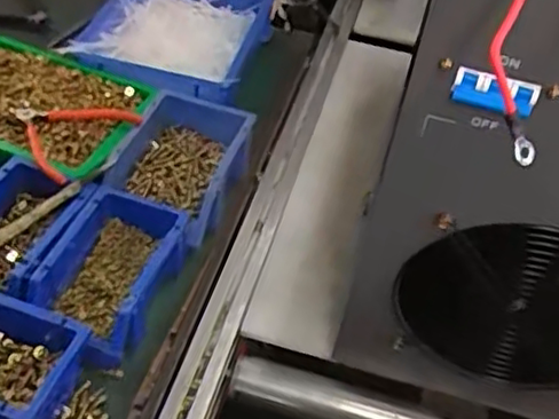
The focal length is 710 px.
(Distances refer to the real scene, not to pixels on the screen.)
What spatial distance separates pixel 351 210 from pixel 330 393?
0.807 ft

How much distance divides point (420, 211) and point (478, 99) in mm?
128

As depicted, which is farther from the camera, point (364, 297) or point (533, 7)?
point (364, 297)

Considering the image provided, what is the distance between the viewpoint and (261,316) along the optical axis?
757 mm

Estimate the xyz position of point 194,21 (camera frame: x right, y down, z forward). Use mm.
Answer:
(-120, -266, 1003)

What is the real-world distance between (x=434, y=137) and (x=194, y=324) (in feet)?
1.106

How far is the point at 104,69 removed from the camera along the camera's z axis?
0.881 meters

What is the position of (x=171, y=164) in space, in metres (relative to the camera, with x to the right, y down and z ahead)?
(-0.125, -0.052, 0.818)

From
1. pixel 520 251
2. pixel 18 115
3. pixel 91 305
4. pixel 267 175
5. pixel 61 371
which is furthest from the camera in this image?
pixel 267 175

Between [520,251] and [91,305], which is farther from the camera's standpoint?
[91,305]

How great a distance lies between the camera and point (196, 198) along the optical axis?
2.584ft

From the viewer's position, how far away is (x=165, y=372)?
26.34 inches

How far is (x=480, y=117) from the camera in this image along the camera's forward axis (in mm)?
480

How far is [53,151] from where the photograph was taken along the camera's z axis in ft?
2.597

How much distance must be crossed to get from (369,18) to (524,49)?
766mm

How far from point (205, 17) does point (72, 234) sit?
17.30 inches

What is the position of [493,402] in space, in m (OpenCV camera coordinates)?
(0.208, 0.188, 0.697)

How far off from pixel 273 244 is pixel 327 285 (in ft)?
0.261

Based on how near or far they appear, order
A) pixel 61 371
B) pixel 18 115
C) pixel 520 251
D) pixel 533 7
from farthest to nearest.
pixel 18 115, pixel 61 371, pixel 520 251, pixel 533 7

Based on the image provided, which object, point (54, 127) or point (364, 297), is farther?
point (54, 127)

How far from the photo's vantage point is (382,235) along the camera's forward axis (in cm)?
61.4

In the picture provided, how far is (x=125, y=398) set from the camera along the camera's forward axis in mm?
642

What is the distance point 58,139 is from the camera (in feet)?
2.624
